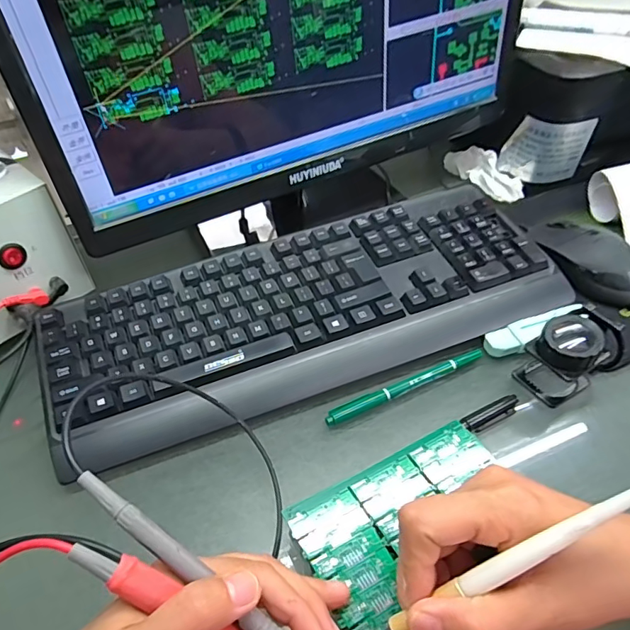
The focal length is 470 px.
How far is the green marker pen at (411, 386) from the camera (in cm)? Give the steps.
Edge pixels: (325, 422), (482, 351)
Real size across the view ≈ 13.5 cm
Size in the image = √((482 - 325)² + (422 - 351)²) = 172 px
Distance from the camera = focal length × real size / size in the image = 470 × 13.5 / 172 = 36.9 cm
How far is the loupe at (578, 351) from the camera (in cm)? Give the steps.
Edge pixels: (522, 386), (629, 320)
Real size across the view ≈ 9.3 cm
Size in the image = √((629 - 522)² + (386 - 320)²) = 126 px
Distance from the camera = focal length × real size / size in the image = 470 × 9.3 / 126 = 34.7 cm
